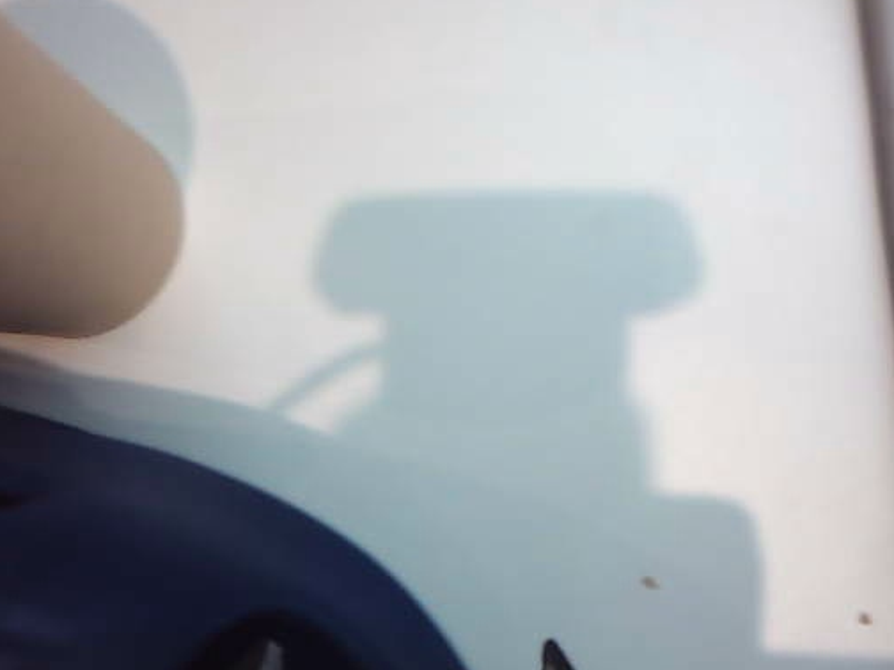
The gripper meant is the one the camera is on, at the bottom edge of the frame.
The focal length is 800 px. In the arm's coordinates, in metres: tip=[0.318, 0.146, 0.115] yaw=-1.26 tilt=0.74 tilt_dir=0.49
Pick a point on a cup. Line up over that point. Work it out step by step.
Cup: at (34, 188)
Going straight down, the gripper lands at: (509, 583)
Gap right in the picture ≈ -0.066 m
Gap up in the picture ≈ 0.065 m
Picture right, in the arm's axes = (cos(yaw), sin(yaw)) = (cos(-1.26), sin(-1.26)) = (0.306, -0.952)
Picture up, in the arm's axes = (-sin(yaw), cos(yaw)) = (0.952, 0.306)
Move = gap right * picture right + gap up * picture up = -0.066 * (0.306, -0.952) + 0.065 * (0.952, 0.306) = (0.042, 0.083) m
New position = tip + move = (0.318, 0.146) + (0.042, 0.083) = (0.360, 0.229) m
Distance to move = sqrt(0.042^2 + 0.083^2) = 0.093 m
Lined up already (within 0.02 m)? 0.093 >= 0.02, so no
